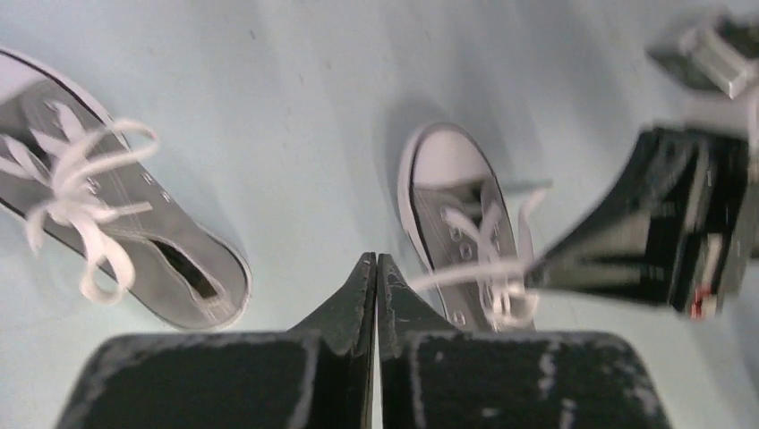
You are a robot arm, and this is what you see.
- lateral correction for the shoe at (x=85, y=196): Left
- TCP to the shoe at (x=85, y=196) along tool axis: 2.7 in
